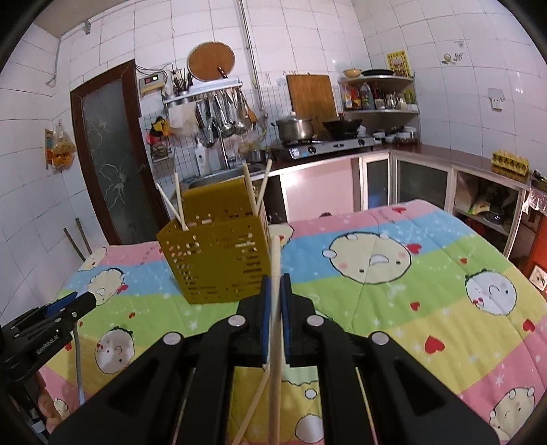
<question>Camera-wise, the spot at (411, 375) or the spot at (344, 302), which is closer?
A) the spot at (411, 375) B) the spot at (344, 302)</question>
<answer>A</answer>
<question>Please determine whether the spot at (155, 103) is closer to the camera than the spot at (173, 280).
A) Yes B) No</question>
<answer>B</answer>
<question>How far is the spot at (293, 370) from where the picture was taken?
A) 19cm B) 9cm C) 4cm</question>
<answer>A</answer>
<question>Distance of the spot at (189, 292) from the lens?
A) 83cm B) 50cm C) 30cm</question>
<answer>C</answer>
<question>What distance is the spot at (239, 170) from the camera at?
A) 133cm B) 186cm C) 262cm</question>
<answer>A</answer>
<question>How far does the spot at (173, 280) sit from the spot at (344, 302)?
A) 31cm B) 7cm C) 18cm D) 11cm</question>
<answer>A</answer>
